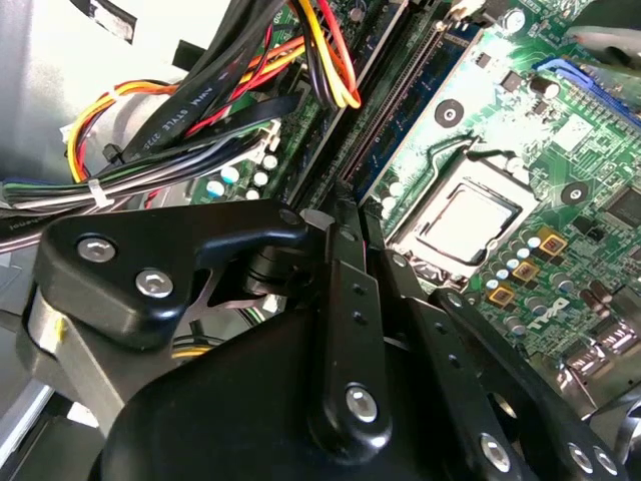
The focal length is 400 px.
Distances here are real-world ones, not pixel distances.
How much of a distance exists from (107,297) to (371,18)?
12.5cm

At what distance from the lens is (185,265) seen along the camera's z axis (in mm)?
80

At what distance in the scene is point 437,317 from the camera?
0.098 metres

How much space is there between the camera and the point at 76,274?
0.217 ft

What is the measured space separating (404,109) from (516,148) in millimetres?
55

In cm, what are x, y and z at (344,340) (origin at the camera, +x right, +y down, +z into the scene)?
(0.5, 2.0, 7.6)

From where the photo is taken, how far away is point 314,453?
6.0cm

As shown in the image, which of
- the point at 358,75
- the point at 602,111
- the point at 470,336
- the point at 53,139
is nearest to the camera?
the point at 470,336

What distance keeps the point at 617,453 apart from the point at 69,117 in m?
0.298

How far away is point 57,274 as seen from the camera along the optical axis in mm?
67

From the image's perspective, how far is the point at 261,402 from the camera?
0.210ft

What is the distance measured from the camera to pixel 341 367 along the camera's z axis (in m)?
0.070

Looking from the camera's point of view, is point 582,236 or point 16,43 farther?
point 582,236

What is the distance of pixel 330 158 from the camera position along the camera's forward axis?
16.8cm

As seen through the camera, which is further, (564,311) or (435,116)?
(564,311)

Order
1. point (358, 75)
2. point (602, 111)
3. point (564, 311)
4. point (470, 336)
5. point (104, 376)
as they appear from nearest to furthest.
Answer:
point (104, 376) < point (470, 336) < point (358, 75) < point (602, 111) < point (564, 311)

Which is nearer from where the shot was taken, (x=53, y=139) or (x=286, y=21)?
(x=286, y=21)

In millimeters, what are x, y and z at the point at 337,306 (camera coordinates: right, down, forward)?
(4, 15, 86)

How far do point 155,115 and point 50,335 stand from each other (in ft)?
0.207

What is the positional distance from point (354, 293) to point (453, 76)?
0.353 ft

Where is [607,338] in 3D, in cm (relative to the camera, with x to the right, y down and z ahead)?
(16.6, 5.7, 22.6)

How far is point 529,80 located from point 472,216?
0.199 ft

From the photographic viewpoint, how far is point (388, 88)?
0.154 metres
